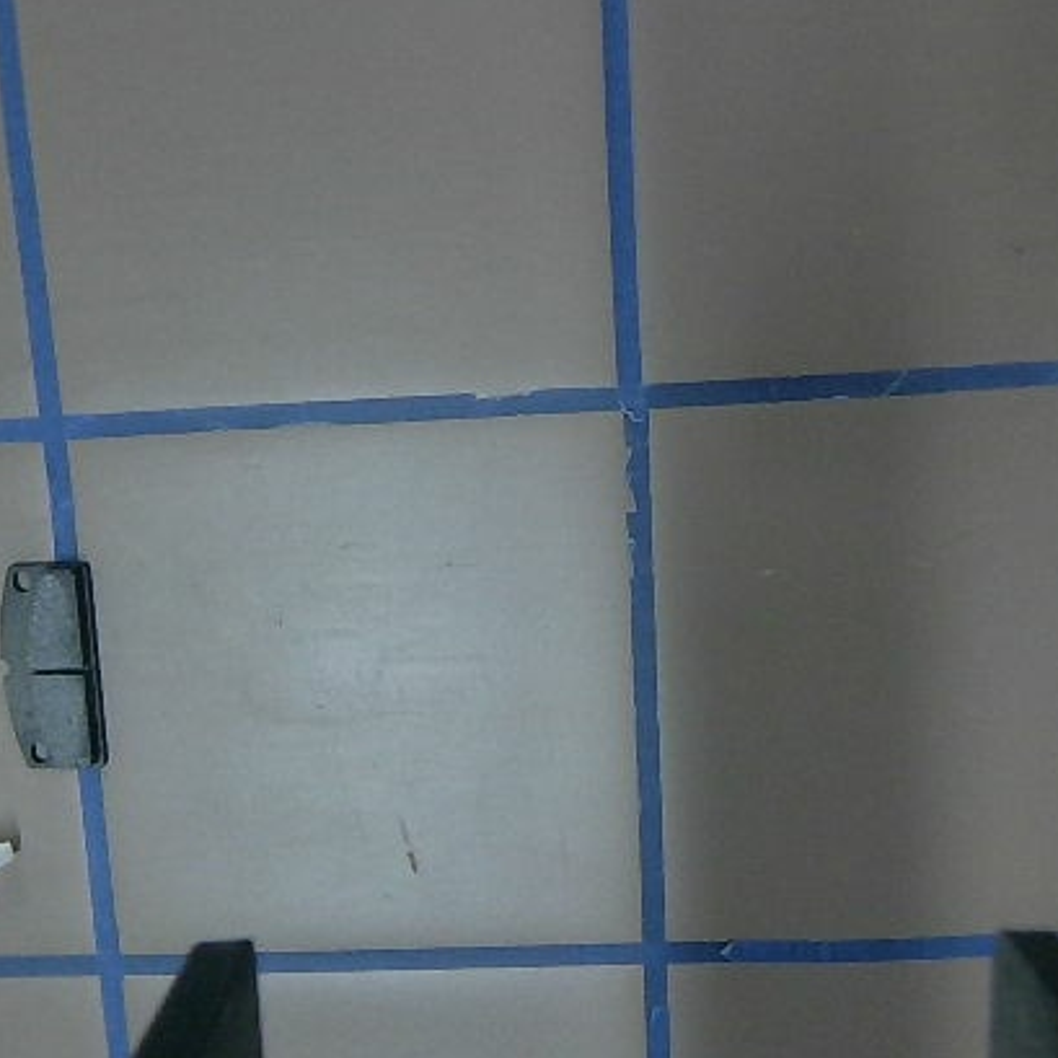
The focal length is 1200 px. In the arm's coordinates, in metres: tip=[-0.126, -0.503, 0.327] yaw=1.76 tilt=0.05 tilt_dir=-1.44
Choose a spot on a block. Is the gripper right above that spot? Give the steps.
Block: at (55, 660)
Spot straight below the gripper: (601, 578)
Gap right in the image ≈ -0.229 m
Gap up in the image ≈ -0.031 m
Image right, in the arm's axes = (cos(yaw), sin(yaw)) = (cos(1.76), sin(1.76)) = (-0.188, 0.982)
Image up, in the arm's axes = (-sin(yaw), cos(yaw)) = (-0.982, -0.188)
Move = gap right × image right + gap up × image up = -0.229 × (-0.188, 0.982) + (-0.031) × (-0.982, -0.188) = (0.073, -0.219) m
Goal = tip + move = (-0.126, -0.503) + (0.073, -0.219) = (-0.053, -0.722) m
Length of the move = √(0.073² + (-0.219)²) = 0.231 m
Lined up (within 0.02 m)? 0.231 ≥ 0.02, so no
